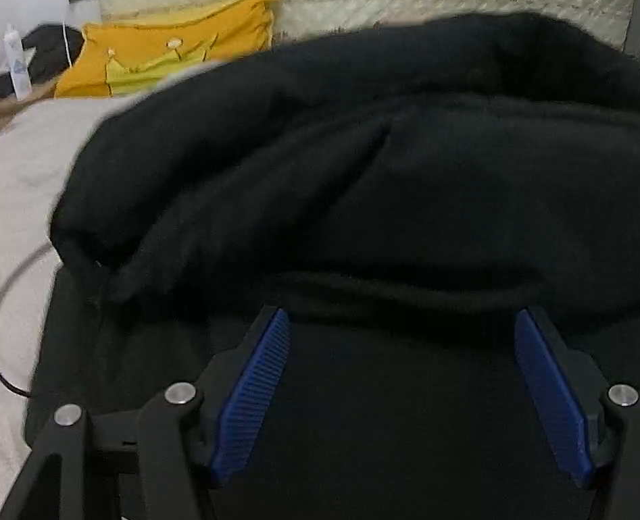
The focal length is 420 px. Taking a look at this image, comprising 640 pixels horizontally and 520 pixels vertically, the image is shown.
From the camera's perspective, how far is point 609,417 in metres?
0.063

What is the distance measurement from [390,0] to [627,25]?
2.718 feet

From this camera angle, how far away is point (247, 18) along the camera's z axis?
0.908 meters

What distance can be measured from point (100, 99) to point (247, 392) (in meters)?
0.908

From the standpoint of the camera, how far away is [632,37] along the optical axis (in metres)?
0.964

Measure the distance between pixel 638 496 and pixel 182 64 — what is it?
1006mm

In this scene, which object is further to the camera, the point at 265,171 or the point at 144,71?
the point at 144,71

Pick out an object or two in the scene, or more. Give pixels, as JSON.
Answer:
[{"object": "black garment", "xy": [426, 192]}]

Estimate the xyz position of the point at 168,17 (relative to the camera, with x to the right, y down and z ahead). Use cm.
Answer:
(-46.3, -65.2, 98.1)

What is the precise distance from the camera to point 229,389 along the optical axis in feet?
0.284

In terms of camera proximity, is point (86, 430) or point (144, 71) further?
point (144, 71)

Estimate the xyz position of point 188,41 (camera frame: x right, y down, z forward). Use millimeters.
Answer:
(-356, -529, 914)

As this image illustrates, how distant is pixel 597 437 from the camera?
0.199 feet

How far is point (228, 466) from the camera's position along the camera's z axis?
0.073 m

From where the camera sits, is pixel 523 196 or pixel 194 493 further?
pixel 523 196

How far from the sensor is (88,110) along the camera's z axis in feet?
2.444

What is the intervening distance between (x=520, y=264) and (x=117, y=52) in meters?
1.120

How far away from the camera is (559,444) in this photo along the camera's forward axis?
7.0 cm
